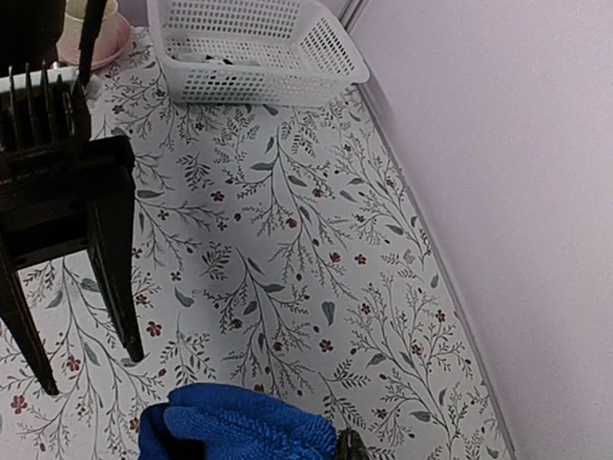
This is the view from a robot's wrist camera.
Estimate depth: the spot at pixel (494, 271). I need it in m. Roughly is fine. It's about 0.55 m away.
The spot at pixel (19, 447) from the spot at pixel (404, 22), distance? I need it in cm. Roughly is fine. They're about 85 cm apart.
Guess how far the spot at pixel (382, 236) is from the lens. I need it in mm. Roughly 607 mm.
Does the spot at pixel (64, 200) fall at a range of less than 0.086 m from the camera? No.
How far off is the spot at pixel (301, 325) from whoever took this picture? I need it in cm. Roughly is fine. 48 cm or so.
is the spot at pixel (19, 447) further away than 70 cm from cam No.
